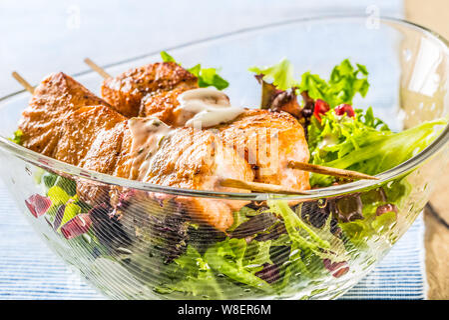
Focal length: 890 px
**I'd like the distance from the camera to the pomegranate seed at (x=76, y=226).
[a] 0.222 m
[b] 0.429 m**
b

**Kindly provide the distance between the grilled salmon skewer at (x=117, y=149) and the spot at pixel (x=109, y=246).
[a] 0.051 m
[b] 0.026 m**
a

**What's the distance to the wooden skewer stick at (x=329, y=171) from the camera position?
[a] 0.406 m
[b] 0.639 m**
a

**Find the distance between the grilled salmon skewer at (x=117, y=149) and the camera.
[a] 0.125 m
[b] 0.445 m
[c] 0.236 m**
b

